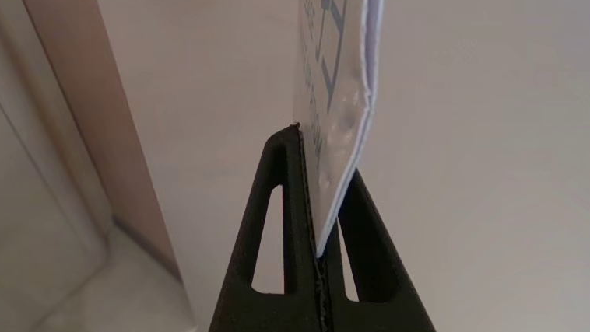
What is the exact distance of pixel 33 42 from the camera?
0.67 m

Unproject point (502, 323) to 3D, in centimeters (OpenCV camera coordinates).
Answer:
(13.9, 10.6, 34.6)

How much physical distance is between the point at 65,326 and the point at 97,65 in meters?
0.63

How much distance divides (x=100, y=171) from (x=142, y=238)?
175 millimetres

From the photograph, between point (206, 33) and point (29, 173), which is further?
point (29, 173)

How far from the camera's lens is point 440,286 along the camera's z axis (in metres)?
0.36

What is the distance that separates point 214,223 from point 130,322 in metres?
0.58

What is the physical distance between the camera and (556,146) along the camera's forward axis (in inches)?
9.03

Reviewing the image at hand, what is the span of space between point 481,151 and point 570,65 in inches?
2.54

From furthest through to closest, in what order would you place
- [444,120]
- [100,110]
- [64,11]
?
[100,110] → [64,11] → [444,120]

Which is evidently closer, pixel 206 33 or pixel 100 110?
pixel 206 33

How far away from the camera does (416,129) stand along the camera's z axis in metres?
0.27

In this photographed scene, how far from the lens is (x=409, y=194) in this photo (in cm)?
31.1

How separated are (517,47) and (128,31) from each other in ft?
0.90

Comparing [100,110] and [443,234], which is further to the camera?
[100,110]

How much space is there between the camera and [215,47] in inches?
12.69

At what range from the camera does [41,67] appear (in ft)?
2.31

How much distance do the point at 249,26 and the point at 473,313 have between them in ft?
0.82

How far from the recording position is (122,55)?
0.40 metres

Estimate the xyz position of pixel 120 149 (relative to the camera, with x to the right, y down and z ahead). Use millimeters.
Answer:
(-280, -26, 779)

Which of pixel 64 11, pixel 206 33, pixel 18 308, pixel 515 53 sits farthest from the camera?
pixel 18 308

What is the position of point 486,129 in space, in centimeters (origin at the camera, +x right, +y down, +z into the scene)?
(9.1, -1.7, 24.5)

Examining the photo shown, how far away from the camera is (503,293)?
323 millimetres
